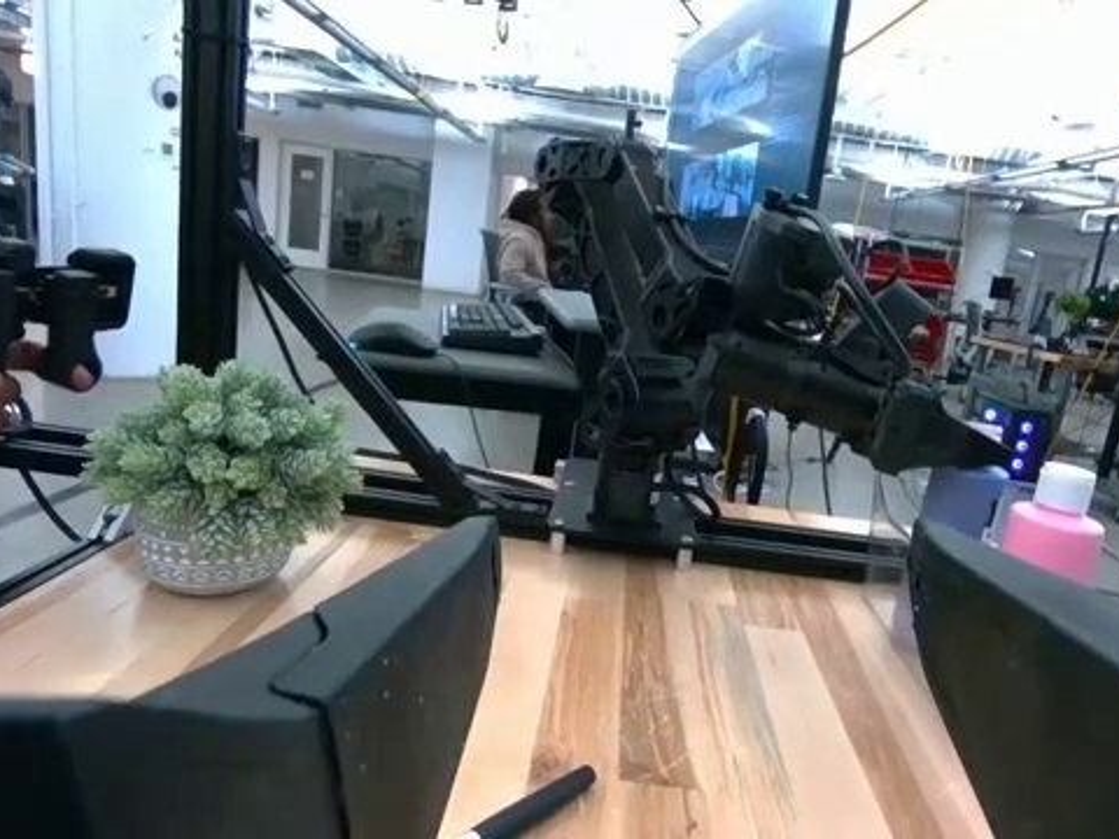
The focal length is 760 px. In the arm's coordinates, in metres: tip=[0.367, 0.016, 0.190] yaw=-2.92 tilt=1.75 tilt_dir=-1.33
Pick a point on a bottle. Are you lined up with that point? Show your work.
Bottle: at (1052, 534)
Where the gripper would land if it went straight down: below the image
Offset right in the image ~ 0.232 m
Offset up in the image ~ 0.287 m
Image right, in the arm's axes = (cos(yaw), sin(yaw)) = (cos(-2.92), sin(-2.92)) = (-0.976, -0.220)
Image up, in the arm's axes = (-sin(yaw), cos(yaw)) = (0.220, -0.976)
Move = offset right * image right + offset up * image up = 0.232 * (-0.976, -0.220) + 0.287 * (0.220, -0.976) = (-0.163, -0.331) m
Target = tip + move = (0.367, 0.016) + (-0.163, -0.331) = (0.204, -0.315) m
Length of the move = sqrt((-0.163)**2 + (-0.331)**2) = 0.369 m
Lined up (within 0.02 m)? 0.369 >= 0.02, so no
